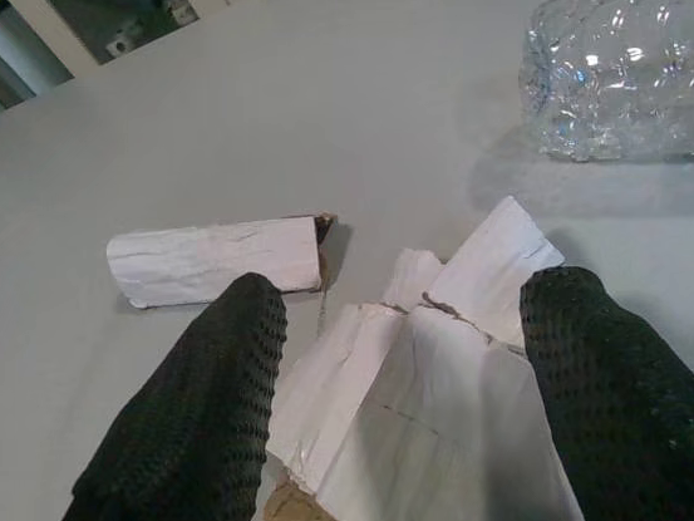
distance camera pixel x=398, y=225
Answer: Looks like 19.6 centimetres.
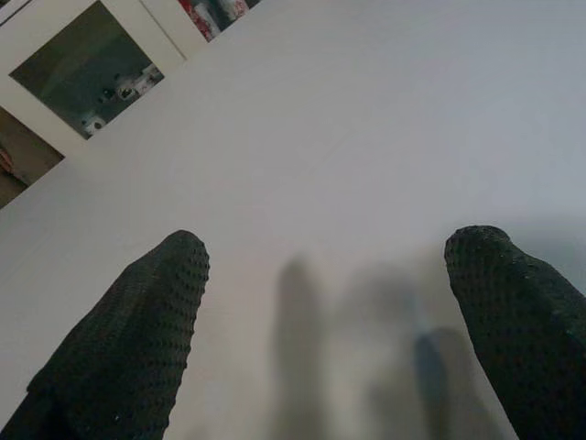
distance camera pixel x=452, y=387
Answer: Looks like 9.4 centimetres.
